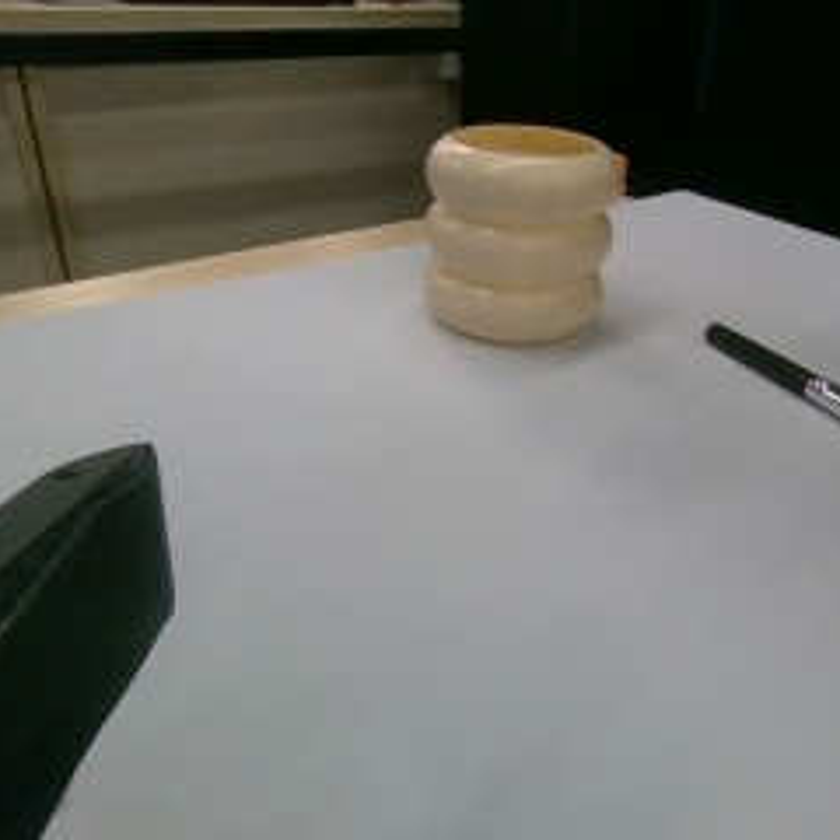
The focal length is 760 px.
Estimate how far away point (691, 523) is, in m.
0.290
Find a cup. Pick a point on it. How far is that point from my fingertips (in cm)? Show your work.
Where the fingertips would meet: at (516, 471), depth ≈ 11.4 cm
Cup: at (526, 183), depth ≈ 36.4 cm
Ahead = object depth − fingertip depth = 36.4 − 11.4 = 25.0 cm
Right of the fingertips ≈ 2.6 cm
Down from the fingertips ≈ -12.1 cm
Distance = √(ahead² + right² + down²) = √(25.0² + 2.6² + (-12.1)²) = 27.9 cm
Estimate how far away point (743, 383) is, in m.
0.390
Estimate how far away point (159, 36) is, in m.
1.062
